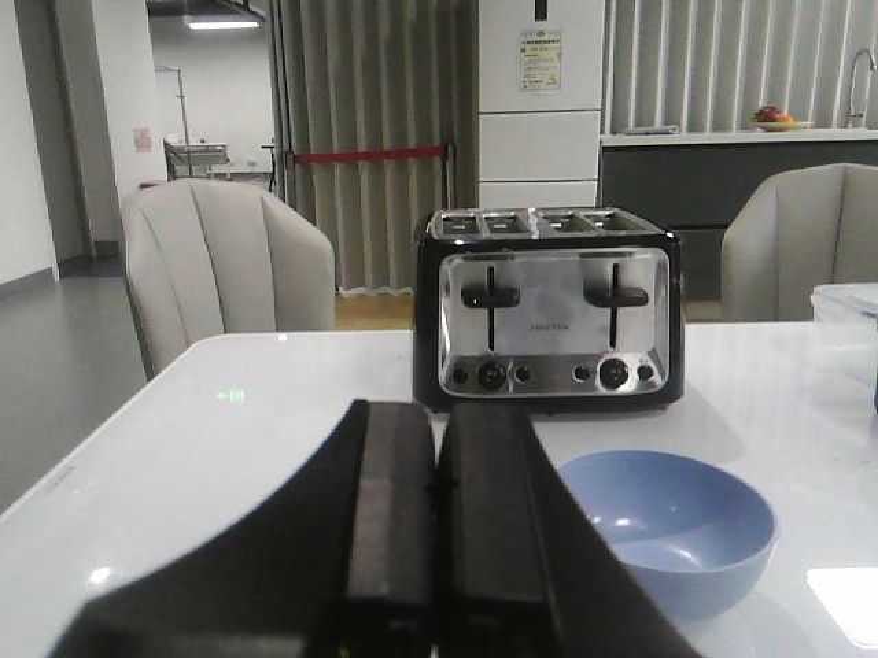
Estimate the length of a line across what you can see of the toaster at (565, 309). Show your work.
Real size ~ 25.1 cm
Endpoints: (414, 309), (681, 309)
Size in pixels = 681 - 414 = 267 px
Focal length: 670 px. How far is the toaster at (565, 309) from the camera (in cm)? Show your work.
Depth = focal length * real size / size in pixels = 670 * 25.1 / 267 = 63.0 cm
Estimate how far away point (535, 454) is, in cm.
10.0
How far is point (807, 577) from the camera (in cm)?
42.3
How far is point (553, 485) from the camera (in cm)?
9.2
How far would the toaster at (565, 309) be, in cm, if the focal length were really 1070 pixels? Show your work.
Depth = focal length * real size / size in pixels = 1070 * 25.1 / 267 = 100.6 cm
